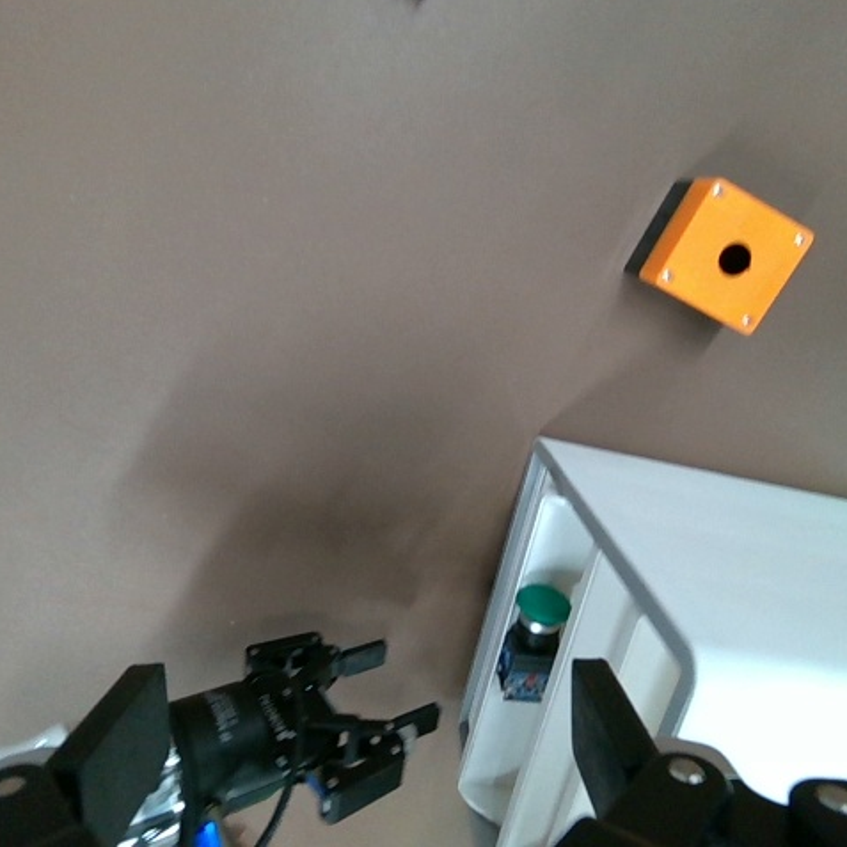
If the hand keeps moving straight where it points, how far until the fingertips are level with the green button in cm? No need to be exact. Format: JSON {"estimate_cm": 28}
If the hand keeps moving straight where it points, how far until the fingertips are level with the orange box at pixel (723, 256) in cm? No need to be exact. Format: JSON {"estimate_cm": 29}
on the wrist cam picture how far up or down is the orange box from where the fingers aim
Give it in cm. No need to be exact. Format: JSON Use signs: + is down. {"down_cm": -13}
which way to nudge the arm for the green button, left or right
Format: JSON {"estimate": "right"}
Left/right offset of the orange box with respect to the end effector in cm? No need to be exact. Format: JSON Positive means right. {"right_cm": 21}
